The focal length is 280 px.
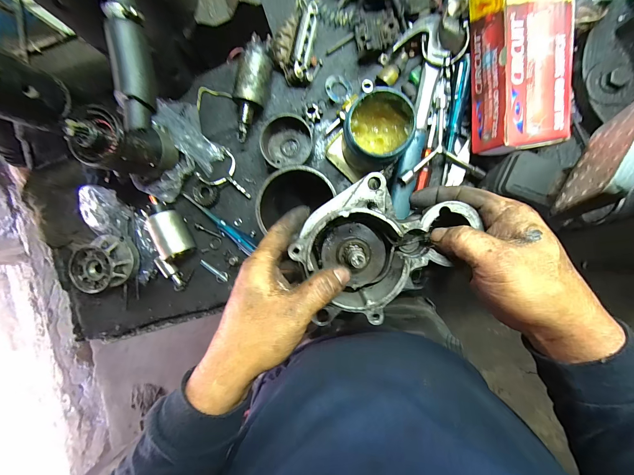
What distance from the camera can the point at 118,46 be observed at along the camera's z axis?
0.23 meters

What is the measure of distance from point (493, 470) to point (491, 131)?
359 mm

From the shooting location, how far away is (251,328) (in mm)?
205

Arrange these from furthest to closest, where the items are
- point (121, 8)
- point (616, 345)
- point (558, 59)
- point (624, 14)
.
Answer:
point (624, 14)
point (558, 59)
point (121, 8)
point (616, 345)

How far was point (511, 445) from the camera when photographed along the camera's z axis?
18.9 cm

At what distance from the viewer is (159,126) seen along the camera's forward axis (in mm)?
458

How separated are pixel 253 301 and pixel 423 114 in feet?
1.20

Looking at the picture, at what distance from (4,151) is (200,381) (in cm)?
96.3

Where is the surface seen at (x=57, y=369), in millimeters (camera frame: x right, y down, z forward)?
(-1569, 801, 1671)

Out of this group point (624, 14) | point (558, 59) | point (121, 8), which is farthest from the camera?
point (624, 14)

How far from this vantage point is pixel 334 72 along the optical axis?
449 millimetres

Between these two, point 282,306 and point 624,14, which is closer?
point 282,306

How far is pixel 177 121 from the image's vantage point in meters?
0.46

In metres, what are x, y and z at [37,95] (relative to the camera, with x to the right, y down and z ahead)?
(-0.372, -0.189, 0.367)

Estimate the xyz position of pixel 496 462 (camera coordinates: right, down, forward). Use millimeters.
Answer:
(110, 138, 169)

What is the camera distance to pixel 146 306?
0.50m

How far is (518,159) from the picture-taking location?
33.5 cm

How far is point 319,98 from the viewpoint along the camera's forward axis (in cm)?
45.3

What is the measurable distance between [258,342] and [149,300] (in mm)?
394

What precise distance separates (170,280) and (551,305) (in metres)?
0.51

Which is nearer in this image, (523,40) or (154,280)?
(523,40)

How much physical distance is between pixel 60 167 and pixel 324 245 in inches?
21.20
